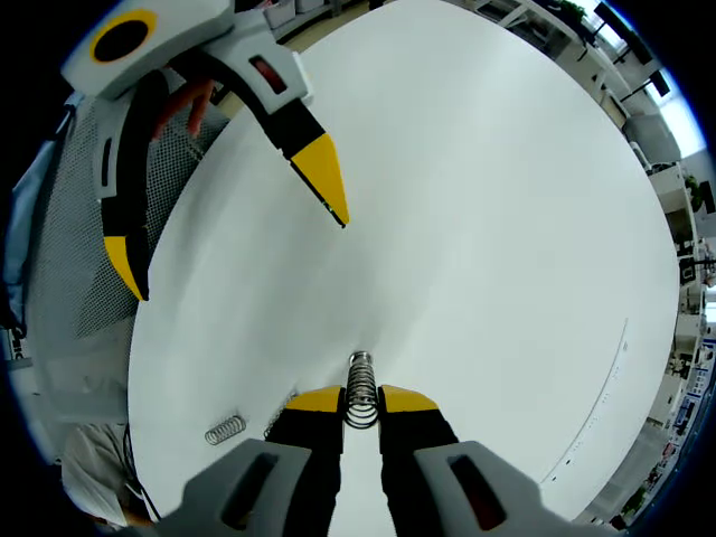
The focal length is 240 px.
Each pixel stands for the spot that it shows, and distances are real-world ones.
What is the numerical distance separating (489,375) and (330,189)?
0.626 ft

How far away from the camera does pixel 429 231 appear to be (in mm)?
176

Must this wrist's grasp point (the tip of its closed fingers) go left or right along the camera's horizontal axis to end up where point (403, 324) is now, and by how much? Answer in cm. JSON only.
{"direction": "right", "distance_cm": 2.7}

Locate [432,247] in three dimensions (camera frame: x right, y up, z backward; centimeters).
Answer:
(5.4, 2.3, -17.5)

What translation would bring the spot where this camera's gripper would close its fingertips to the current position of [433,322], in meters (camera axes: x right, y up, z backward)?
(0.050, 0.027, -0.048)

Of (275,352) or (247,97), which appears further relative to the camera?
(275,352)

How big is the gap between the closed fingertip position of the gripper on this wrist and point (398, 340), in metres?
0.054

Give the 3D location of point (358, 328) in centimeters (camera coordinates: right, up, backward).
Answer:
(-0.3, -3.8, -17.2)

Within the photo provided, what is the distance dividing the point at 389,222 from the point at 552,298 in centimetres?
17.6

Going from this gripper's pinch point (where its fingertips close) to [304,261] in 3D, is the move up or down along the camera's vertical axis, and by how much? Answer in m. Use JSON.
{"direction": "up", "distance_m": 0.074}

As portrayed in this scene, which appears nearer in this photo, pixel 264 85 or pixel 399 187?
pixel 264 85

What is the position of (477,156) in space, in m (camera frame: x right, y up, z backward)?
(0.106, 0.113, -0.180)

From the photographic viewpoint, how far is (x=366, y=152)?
0.177 meters

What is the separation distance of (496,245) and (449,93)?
0.171m

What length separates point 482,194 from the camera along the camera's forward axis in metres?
0.178

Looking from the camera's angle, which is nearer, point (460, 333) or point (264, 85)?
point (264, 85)

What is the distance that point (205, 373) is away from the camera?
16.7cm

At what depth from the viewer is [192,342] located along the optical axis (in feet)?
0.550

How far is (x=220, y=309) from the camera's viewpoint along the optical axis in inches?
6.68

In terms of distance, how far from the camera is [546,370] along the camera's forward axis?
17.3 cm

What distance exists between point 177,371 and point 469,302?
0.277m

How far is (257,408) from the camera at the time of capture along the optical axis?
0.548ft

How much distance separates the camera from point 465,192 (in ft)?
0.584

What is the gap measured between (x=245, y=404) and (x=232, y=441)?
57mm
